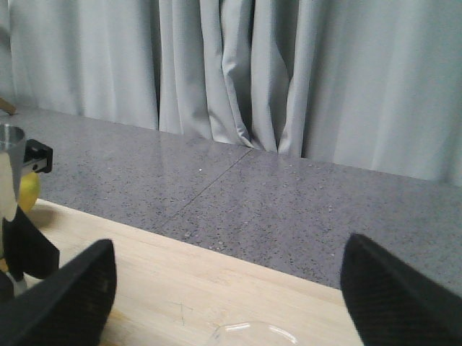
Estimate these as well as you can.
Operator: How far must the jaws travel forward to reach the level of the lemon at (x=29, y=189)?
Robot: 19.4cm
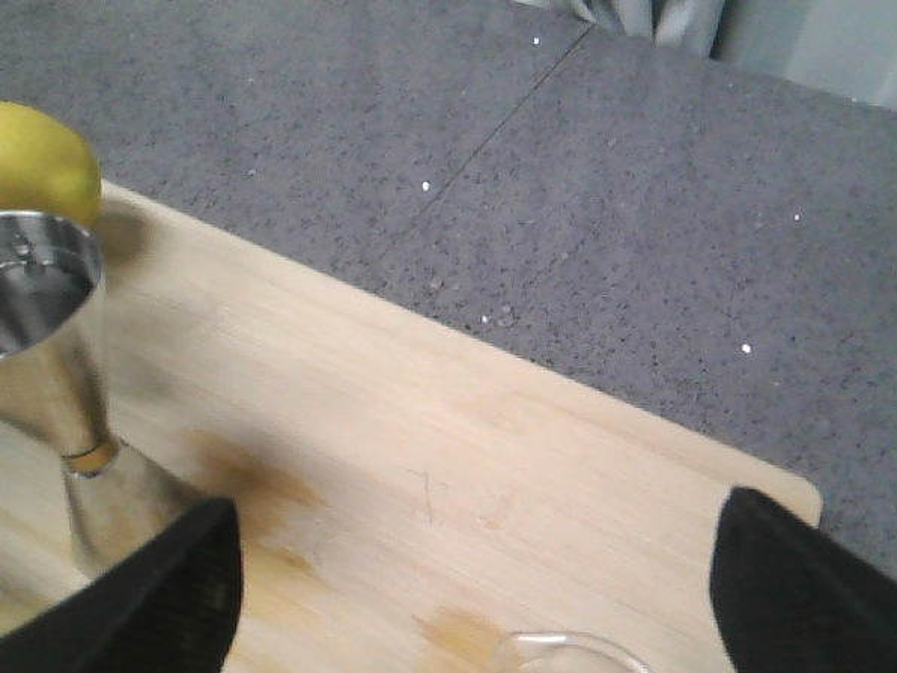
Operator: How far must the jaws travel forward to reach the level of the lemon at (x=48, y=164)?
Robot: 19.1cm
